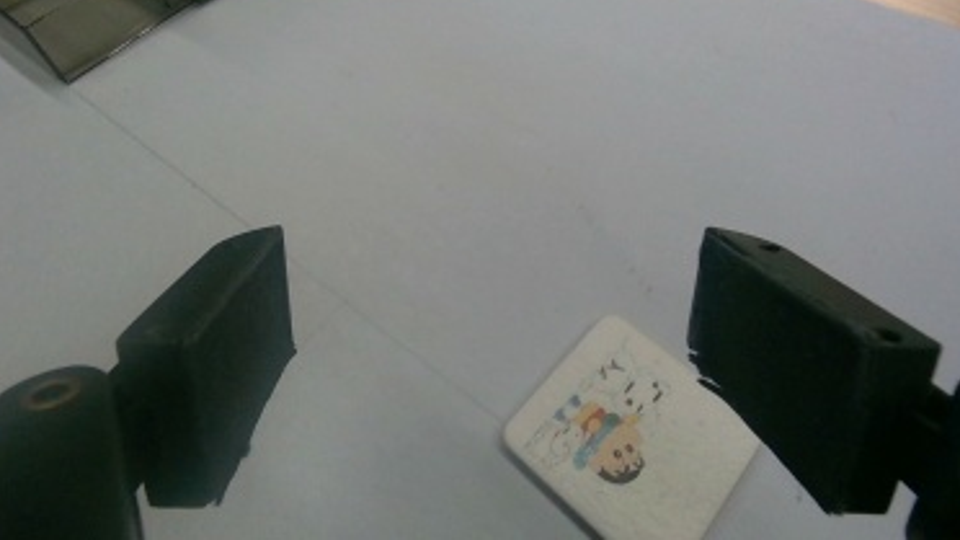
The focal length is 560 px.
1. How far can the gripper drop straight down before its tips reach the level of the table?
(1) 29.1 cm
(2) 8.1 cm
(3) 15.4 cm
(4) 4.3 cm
2
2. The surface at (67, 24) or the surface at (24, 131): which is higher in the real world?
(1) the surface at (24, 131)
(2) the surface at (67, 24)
2
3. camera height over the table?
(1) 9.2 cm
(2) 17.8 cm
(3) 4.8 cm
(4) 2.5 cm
2
